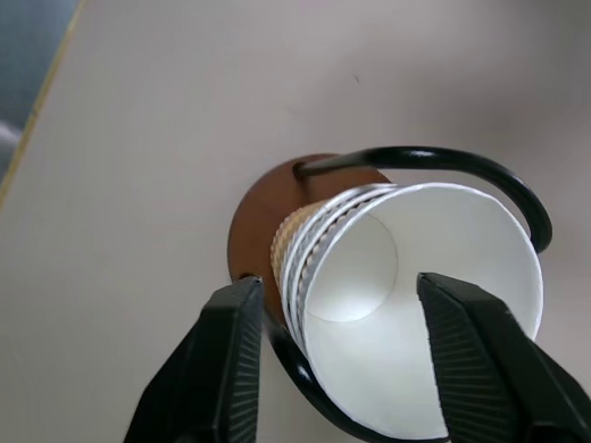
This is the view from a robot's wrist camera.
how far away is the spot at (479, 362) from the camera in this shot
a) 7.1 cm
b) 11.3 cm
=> a) 7.1 cm
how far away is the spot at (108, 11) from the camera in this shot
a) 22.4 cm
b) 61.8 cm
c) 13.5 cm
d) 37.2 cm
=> a) 22.4 cm
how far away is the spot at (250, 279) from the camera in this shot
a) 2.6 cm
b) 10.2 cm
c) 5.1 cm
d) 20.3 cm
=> b) 10.2 cm
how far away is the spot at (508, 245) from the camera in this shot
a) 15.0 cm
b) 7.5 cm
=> a) 15.0 cm
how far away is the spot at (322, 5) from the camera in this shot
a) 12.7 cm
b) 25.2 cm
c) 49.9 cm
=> b) 25.2 cm
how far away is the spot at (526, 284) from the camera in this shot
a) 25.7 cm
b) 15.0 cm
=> b) 15.0 cm
